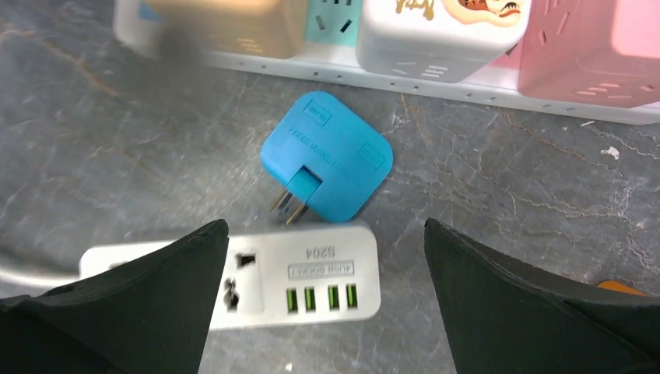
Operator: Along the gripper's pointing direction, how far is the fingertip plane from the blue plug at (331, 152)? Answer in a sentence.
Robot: In the pointing direction, the distance still to close between the jaws and the blue plug at (331, 152) is 2.0 inches.
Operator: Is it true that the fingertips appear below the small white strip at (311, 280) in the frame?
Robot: No.
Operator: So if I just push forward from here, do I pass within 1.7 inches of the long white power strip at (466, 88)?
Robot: no
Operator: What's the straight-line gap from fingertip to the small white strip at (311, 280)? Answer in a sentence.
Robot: Right now, the small white strip at (311, 280) is 1.6 inches from the gripper tips.
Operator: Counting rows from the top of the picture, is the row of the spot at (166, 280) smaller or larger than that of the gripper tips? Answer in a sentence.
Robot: The row number is larger for the spot at (166, 280).
